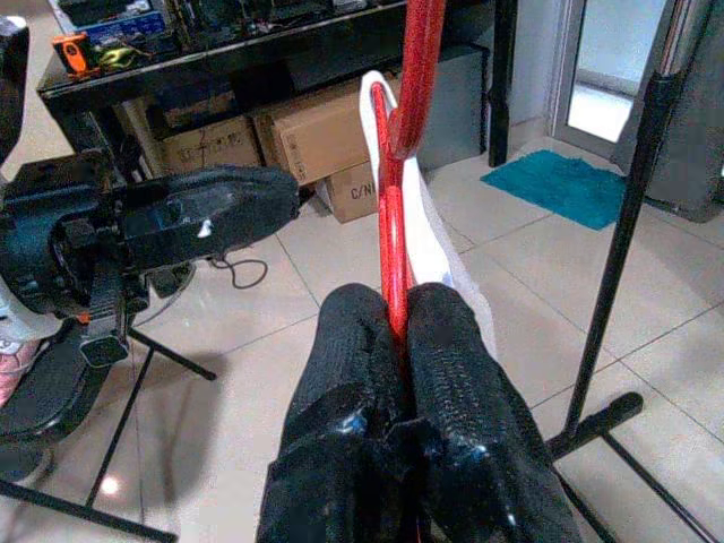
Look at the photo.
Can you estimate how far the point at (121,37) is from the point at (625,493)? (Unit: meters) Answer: 1.656
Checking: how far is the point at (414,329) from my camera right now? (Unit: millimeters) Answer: 77
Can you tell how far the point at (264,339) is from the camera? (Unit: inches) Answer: 48.1
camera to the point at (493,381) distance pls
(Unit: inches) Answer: 2.5
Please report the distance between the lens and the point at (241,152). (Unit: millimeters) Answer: 1564
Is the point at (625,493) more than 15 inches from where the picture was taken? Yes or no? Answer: Yes.
